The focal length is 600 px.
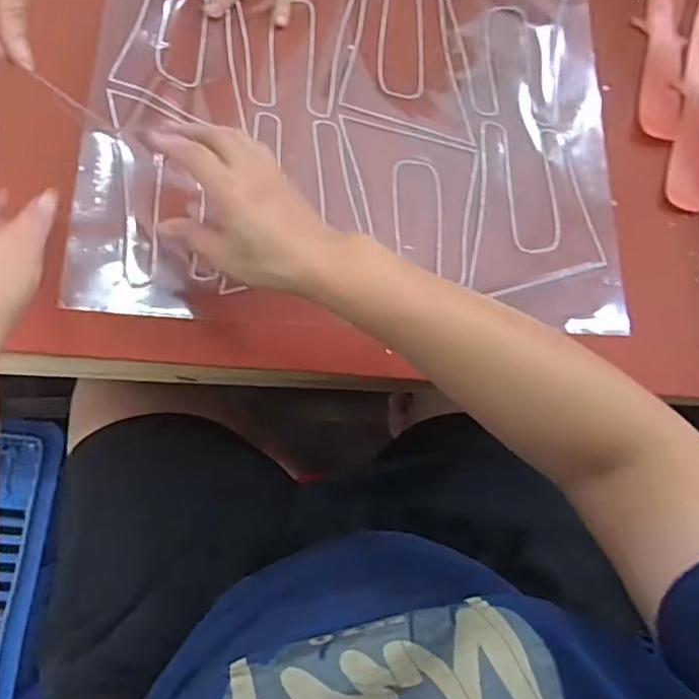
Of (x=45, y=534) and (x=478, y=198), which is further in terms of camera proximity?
(x=45, y=534)

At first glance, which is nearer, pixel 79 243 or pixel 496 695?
pixel 496 695

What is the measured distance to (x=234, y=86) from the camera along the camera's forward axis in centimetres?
49.9

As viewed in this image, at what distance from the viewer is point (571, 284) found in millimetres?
503

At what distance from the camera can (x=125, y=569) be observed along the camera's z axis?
52.0cm

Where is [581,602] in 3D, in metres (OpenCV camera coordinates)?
(0.176, 0.190, 0.497)

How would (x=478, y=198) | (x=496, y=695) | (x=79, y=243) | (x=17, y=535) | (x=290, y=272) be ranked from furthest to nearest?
(x=17, y=535)
(x=478, y=198)
(x=79, y=243)
(x=290, y=272)
(x=496, y=695)

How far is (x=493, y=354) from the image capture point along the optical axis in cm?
35.4

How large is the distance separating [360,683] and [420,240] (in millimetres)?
316

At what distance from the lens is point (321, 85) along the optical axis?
0.506 meters

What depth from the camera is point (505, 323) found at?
0.351 meters

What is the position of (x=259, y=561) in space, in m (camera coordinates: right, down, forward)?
(-0.076, 0.172, 0.512)

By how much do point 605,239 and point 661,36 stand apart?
0.723ft

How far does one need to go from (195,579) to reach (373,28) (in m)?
0.501

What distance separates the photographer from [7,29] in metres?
0.257

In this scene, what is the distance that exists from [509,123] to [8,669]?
2.481 feet

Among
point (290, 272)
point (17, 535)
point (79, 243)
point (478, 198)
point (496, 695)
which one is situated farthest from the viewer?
point (17, 535)

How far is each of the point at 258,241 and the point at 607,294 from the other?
0.299m

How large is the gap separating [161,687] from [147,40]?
1.686ft

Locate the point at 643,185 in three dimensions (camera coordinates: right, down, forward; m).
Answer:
(0.251, -0.143, 0.522)

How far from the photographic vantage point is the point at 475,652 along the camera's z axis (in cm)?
29.0

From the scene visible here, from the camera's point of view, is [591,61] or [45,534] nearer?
[591,61]

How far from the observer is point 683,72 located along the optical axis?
0.546 metres
